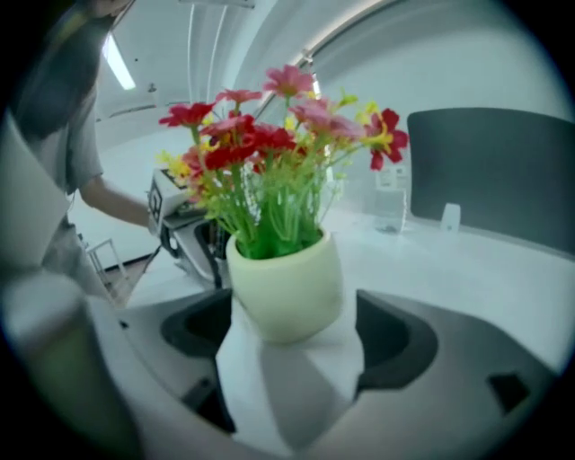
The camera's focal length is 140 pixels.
How far from the camera would you say the spot at (373, 236) is (centimeters)? Roughly is fine.
26
How far away does the spot at (265, 104) sit from the point where this was shot (centimeters)? Roughly is fine.
115
Please tell me the depth of the spot at (287, 352) as seen from the camera. (in centimeters) Roughly is fine.
9
quick q: the spot at (270, 111) farther from cam than the spot at (364, 240)? (Y/N)
Y
